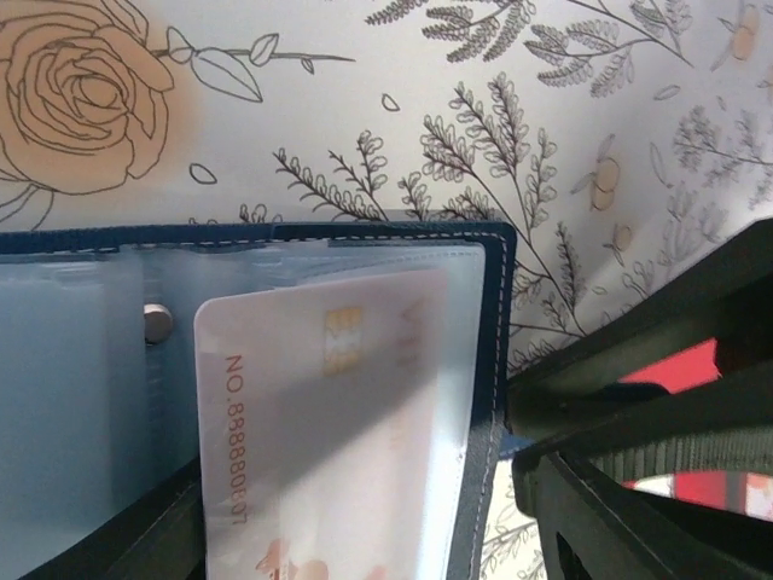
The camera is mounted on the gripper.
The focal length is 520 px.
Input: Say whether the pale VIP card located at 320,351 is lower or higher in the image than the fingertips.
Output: higher
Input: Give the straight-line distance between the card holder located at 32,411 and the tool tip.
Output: 58 mm
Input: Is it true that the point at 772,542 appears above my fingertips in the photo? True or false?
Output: false
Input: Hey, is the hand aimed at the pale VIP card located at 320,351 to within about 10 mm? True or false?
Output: false
